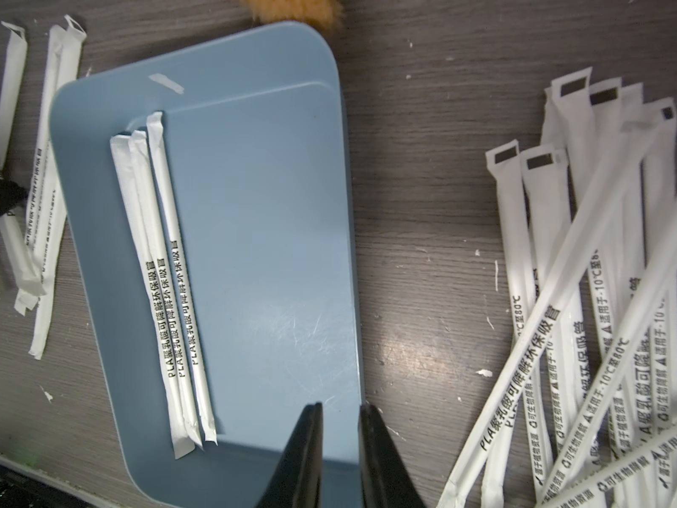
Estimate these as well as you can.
**Question:** please estimate depth for the storage box at (262, 263)
(Unit: centimetres) Tell me briefly.
**Answer:** The storage box at (262, 263) is at a depth of 19.4cm.

**Question:** Distance of the storage box at (262, 263) relative to the spot at pixel (627, 307) (centimetres)? Use a full sentence.
**Answer:** Taking depth into account, the spot at pixel (627, 307) and the storage box at (262, 263) are 20.1cm apart.

**Question:** Along the optical axis, what's the offset from the spot at pixel (627, 307) to the spot at pixel (19, 87) (centimetres)? Use a full sentence.
**Answer:** The spot at pixel (19, 87) is farther from the camera than the spot at pixel (627, 307) by 11.5cm.

**Question:** Can you tell how far the spot at pixel (530, 159) is from the camera (centimetres)? Use a full sentence.
**Answer:** The range from the camera to the spot at pixel (530, 159) is 13.4cm.

